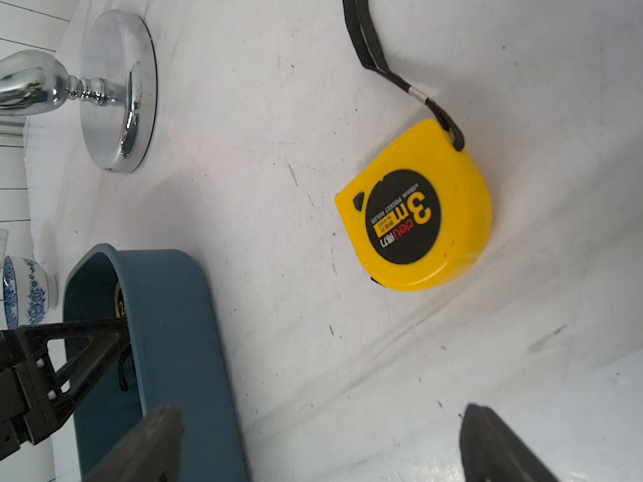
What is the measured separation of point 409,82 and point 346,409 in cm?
16.0

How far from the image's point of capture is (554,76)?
0.442ft

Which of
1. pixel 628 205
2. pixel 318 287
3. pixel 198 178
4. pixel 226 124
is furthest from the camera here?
pixel 198 178

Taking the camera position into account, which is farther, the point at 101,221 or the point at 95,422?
the point at 101,221

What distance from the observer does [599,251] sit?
0.13 metres

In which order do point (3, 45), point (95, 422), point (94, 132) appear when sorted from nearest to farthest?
point (95, 422) < point (94, 132) < point (3, 45)

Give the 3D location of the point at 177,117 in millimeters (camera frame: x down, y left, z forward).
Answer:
(-98, 122, 324)

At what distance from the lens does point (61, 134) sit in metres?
0.57

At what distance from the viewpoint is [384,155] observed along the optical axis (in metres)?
0.16

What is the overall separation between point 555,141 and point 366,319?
0.11 m

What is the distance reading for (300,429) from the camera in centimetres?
24.6

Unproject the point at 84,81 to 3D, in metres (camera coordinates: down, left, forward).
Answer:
(-0.142, 0.226, 0.361)

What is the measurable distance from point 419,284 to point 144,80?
31.0 centimetres

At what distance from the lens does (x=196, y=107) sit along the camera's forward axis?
30.2 centimetres

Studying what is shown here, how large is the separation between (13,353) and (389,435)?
23.6cm

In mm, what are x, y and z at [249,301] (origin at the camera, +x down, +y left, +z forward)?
(38, 49, 271)

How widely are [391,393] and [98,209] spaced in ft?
1.39

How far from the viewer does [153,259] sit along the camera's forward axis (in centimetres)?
28.4

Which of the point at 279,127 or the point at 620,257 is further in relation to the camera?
the point at 279,127

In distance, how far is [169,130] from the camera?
33.6 cm

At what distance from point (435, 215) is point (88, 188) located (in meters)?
0.49

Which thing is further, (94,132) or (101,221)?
(101,221)

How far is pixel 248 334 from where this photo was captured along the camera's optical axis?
0.28 meters
